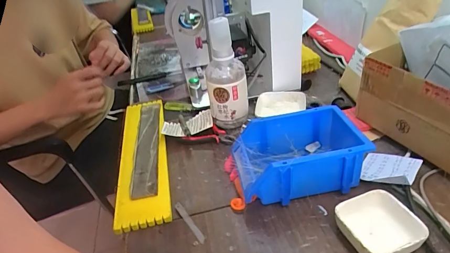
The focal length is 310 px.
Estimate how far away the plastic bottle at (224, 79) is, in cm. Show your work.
Opposite edges: (217, 17), (233, 128)
Actual span ~ 21.5 cm
Span in pixels = sqrt((233 - 217)**2 + (128 - 17)**2) = 112 px
Depth = focal length * actual span / span in pixels = 310 * 21.5 / 112 = 59.5 cm
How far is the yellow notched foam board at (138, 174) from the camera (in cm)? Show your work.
Opposite edges: (133, 104), (143, 228)
Actual span ~ 23.0 cm
Span in pixels = sqrt((143 - 133)**2 + (228 - 104)**2) = 124 px
Depth = focal length * actual span / span in pixels = 310 * 23.0 / 124 = 57.5 cm
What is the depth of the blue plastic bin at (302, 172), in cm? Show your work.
Opposite edges: (237, 169), (375, 145)
Actual span ~ 21.5 cm
Span in pixels = sqrt((375 - 237)**2 + (169 - 145)**2) = 140 px
Depth = focal length * actual span / span in pixels = 310 * 21.5 / 140 = 47.6 cm
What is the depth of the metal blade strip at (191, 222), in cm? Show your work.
Opposite edges: (176, 203), (204, 242)
Actual span ~ 6.7 cm
Span in pixels = sqrt((204 - 176)**2 + (242 - 203)**2) = 48 px
Depth = focal length * actual span / span in pixels = 310 * 6.7 / 48 = 43.3 cm
